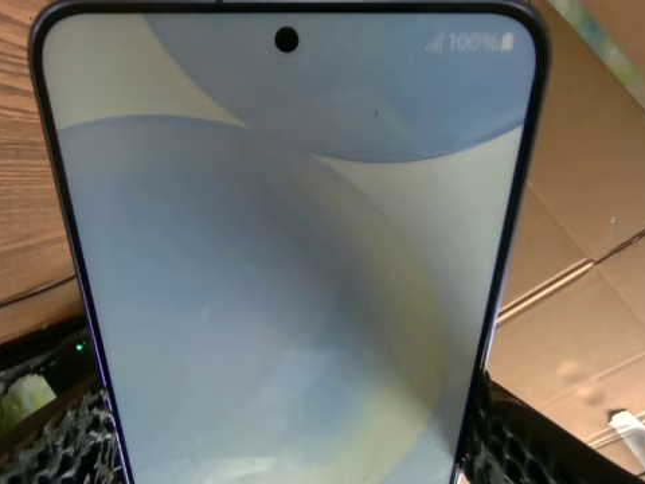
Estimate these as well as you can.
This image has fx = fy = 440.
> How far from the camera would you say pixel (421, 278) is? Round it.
8 cm
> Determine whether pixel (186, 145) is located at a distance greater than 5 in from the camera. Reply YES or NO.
NO
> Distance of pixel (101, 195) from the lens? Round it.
7 cm
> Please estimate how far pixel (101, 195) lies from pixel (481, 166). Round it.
6 cm
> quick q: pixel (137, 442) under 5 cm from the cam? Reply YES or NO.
NO
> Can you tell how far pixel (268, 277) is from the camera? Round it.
8 cm
